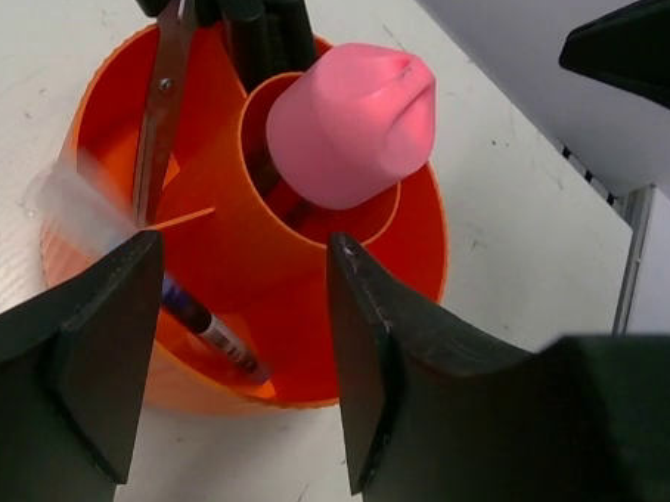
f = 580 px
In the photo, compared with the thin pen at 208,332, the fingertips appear higher.
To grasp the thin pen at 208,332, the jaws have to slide left.
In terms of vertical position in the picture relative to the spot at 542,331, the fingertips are further up.
